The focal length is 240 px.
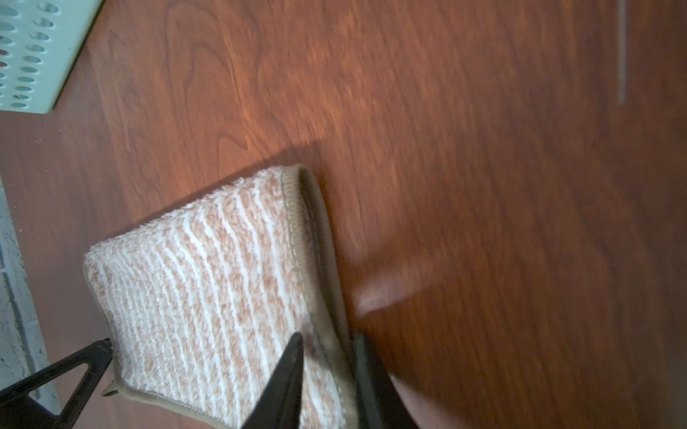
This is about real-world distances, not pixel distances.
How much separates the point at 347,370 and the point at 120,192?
223mm

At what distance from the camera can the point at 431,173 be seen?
3.01 inches

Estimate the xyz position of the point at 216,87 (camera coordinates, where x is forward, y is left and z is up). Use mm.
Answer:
(123, 61, 60)

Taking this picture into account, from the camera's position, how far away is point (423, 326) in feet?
0.275

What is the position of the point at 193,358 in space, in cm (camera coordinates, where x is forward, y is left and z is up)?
(14.6, 8.6, -8.3)

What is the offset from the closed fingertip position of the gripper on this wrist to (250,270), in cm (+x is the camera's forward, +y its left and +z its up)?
(1.3, 3.8, 2.6)

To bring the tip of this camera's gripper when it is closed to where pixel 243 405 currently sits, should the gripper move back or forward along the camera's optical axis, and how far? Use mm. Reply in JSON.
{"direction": "forward", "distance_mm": 34}

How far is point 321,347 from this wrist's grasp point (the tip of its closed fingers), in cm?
0.6

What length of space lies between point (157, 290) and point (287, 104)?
0.460 ft

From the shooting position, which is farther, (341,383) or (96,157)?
(96,157)

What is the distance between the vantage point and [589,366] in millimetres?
63

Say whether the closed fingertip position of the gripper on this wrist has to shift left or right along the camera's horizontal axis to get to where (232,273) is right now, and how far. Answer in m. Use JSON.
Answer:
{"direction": "left", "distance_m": 0.049}

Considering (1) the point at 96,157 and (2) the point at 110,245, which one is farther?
(1) the point at 96,157

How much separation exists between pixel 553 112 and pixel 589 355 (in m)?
0.059

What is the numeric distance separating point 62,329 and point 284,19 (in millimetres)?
539

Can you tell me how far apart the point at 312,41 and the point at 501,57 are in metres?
0.064

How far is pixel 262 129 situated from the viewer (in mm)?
110

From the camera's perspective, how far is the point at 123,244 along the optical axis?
171 millimetres

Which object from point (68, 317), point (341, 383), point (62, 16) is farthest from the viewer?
point (68, 317)

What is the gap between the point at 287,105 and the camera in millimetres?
102

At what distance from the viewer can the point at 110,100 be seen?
18.7cm

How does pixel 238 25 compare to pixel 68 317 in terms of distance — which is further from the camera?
pixel 68 317

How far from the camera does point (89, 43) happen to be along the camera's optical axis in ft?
0.628

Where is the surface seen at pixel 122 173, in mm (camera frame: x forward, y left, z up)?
(193, 171, 29)

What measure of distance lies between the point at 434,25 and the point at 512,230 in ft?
0.197

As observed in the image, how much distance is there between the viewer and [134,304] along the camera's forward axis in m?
0.177

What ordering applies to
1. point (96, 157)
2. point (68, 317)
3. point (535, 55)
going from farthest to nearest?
point (68, 317), point (96, 157), point (535, 55)
